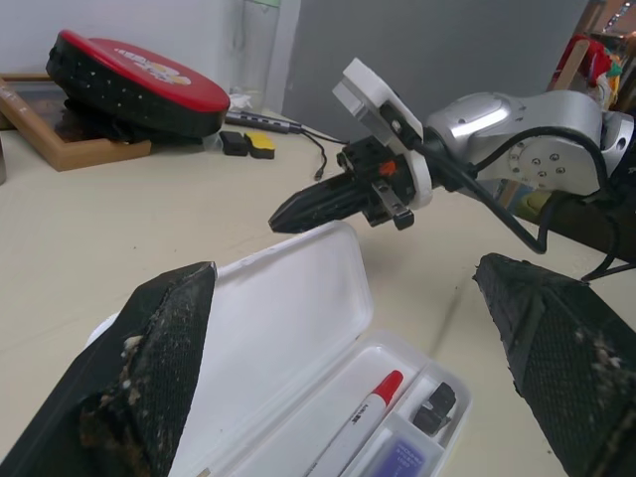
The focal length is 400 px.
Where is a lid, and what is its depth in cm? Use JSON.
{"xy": [151, 70], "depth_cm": 51.9}
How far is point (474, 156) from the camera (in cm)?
29.6
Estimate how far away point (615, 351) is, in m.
0.06
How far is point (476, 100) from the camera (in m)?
0.30
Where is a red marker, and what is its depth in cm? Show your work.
Position in the image: (350, 439)
Opposite edges: (348, 421), (368, 437)
Span in the image = √((368 − 348)² + (437 − 421)²) = 26 px
Real span ≈ 1.6 cm
Distance = focal length × real span / span in the image = 400 × 1.6 / 26 = 24.6 cm
